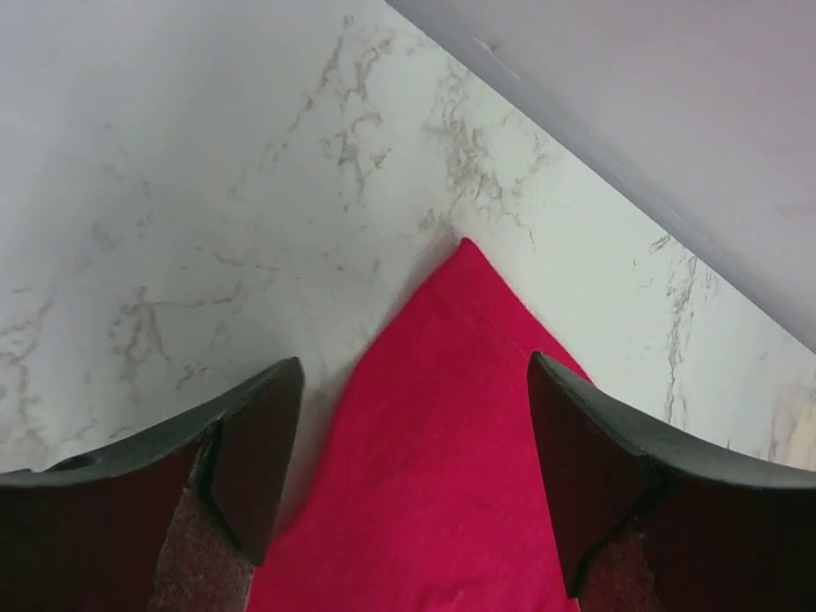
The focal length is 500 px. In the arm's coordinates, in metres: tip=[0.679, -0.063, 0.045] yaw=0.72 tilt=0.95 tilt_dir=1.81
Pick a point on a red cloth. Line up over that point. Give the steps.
Red cloth: pixel (423, 517)
Going straight down, the gripper lands at: (375, 360)
Offset right in the image ≈ 0.019 m
Offset up in the image ≈ -0.059 m
Image right, in the arm's axes = (cos(yaw), sin(yaw)) = (cos(0.72), sin(0.72)) = (0.752, 0.659)
Image up, in the arm's axes = (-sin(yaw), cos(yaw)) = (-0.659, 0.752)
Move = offset right × image right + offset up × image up = 0.019 × (0.752, 0.659) + (-0.059) × (-0.659, 0.752) = (0.053, -0.032) m
Target = tip + move = (0.679, -0.063) + (0.053, -0.032) = (0.732, -0.095) m
Distance to move = √(0.053² + (-0.032)²) = 0.062 m
Lined up before moving (within 0.02 m)? 0.062 ≥ 0.02, so no
